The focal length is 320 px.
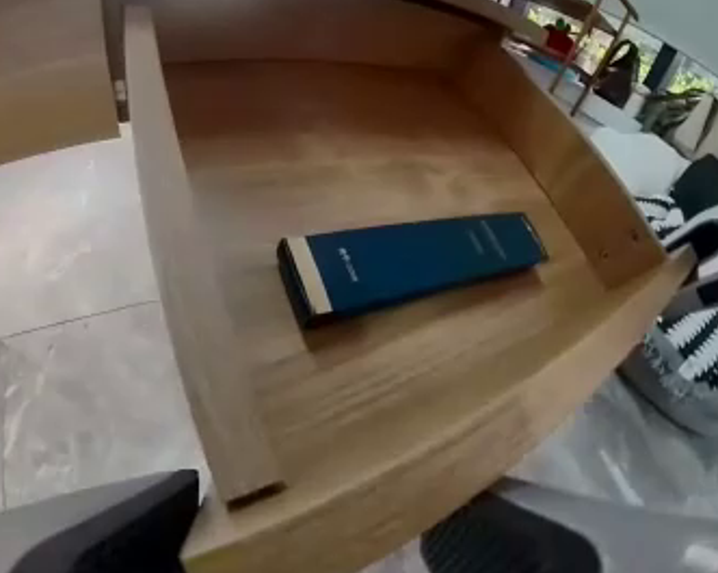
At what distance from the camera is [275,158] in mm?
192

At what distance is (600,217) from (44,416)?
2.162 ft

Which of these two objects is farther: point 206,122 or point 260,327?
point 206,122

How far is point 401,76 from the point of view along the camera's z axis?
30.3 cm

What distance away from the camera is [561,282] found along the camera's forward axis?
244 mm

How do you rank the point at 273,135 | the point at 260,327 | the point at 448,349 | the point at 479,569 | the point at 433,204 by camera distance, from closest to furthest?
the point at 479,569 < the point at 260,327 < the point at 448,349 < the point at 273,135 < the point at 433,204

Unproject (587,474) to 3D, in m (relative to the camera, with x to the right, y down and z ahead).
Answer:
(0.390, 0.302, 0.449)

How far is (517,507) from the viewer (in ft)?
0.246

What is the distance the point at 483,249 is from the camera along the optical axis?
19.3 cm

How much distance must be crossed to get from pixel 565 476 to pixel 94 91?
2.365ft

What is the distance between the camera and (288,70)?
0.242 metres

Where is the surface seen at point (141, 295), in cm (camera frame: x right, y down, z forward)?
(-34.0, 1.0, 44.3)

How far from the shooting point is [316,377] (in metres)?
0.140

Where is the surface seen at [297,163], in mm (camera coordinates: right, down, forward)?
(-37, -78, 196)

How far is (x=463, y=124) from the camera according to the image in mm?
302

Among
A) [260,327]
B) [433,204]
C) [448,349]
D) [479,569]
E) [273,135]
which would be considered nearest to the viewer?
[479,569]

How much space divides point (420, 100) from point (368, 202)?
0.535ft

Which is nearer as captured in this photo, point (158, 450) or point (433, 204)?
point (433, 204)

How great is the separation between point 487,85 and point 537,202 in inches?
5.61

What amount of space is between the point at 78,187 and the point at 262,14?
64.0 centimetres

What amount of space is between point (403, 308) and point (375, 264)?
3.1 cm

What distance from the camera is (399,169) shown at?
0.756 feet

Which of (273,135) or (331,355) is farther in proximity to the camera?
(273,135)
